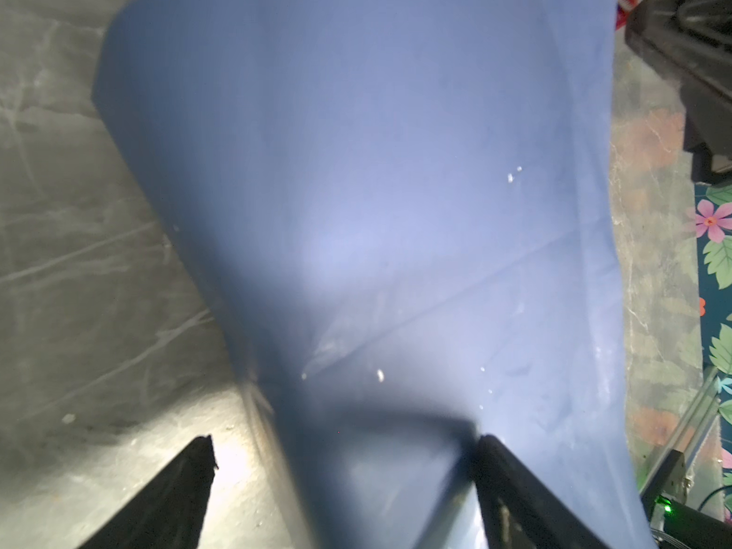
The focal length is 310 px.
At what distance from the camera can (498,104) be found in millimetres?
75

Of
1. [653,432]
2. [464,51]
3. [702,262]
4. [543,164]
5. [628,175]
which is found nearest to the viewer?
[464,51]

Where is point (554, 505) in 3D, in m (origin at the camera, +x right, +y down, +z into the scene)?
(0.039, 0.045, 0.068)

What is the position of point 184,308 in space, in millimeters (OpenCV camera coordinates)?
(-69, 12, 115)

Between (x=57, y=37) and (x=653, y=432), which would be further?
(x=653, y=432)

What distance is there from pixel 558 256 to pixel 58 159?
16.0 centimetres

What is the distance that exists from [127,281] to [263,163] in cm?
8.9

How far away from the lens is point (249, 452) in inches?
5.15

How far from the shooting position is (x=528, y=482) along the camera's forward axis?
2.92 inches

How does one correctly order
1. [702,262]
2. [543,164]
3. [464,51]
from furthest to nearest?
[702,262] > [543,164] > [464,51]

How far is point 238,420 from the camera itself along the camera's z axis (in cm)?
12.8

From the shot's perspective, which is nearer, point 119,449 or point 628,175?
point 119,449

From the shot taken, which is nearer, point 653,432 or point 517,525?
point 517,525

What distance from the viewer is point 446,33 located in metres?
0.064

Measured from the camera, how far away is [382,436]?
0.234 feet

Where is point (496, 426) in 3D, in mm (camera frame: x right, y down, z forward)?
(38, 42, 95)

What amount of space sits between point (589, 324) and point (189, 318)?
147 mm

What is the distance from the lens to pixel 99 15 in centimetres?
9.9

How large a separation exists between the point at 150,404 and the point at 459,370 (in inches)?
4.26

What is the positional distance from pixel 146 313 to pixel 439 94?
11.4 cm

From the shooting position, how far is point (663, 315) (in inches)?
17.00

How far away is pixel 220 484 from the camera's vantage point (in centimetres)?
12.4
